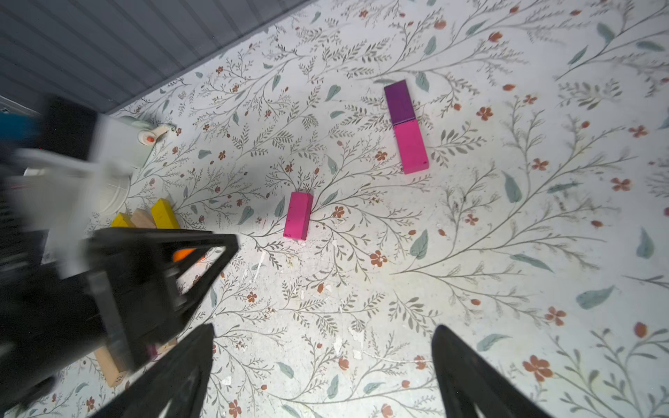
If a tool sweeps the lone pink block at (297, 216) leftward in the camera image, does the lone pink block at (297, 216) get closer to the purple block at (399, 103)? no
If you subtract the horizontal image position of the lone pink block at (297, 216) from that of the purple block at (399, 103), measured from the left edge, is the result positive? yes
